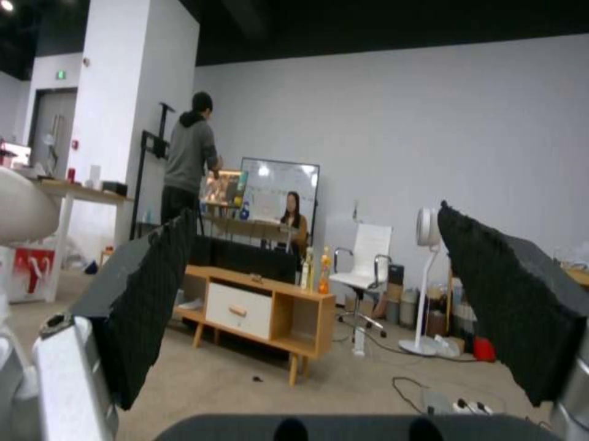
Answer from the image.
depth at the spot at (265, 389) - 1.50 m
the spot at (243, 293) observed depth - 1.76 m
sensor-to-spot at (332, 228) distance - 4.63 m
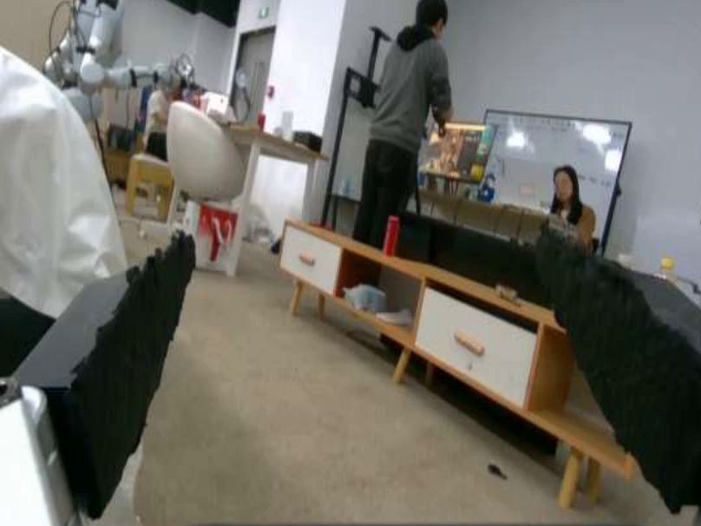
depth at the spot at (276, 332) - 1.93 m
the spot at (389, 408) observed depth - 1.51 m
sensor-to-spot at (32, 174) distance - 0.43 m
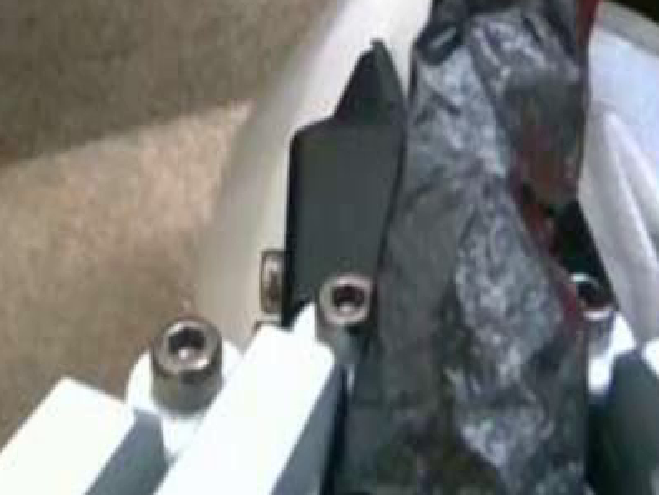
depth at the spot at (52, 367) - 0.43 m
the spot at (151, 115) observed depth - 0.50 m
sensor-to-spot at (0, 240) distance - 0.44 m
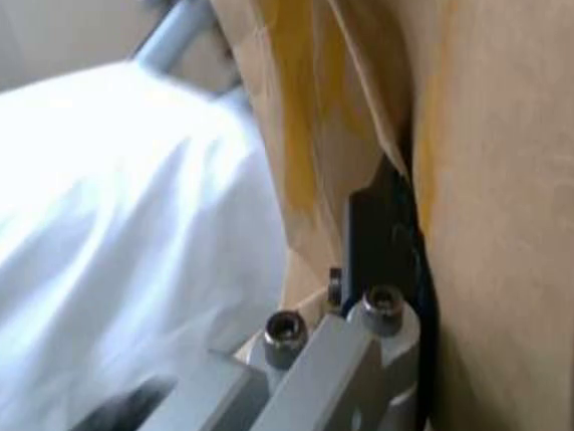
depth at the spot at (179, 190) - 0.52 m
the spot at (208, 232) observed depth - 0.52 m
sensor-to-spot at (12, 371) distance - 0.46 m
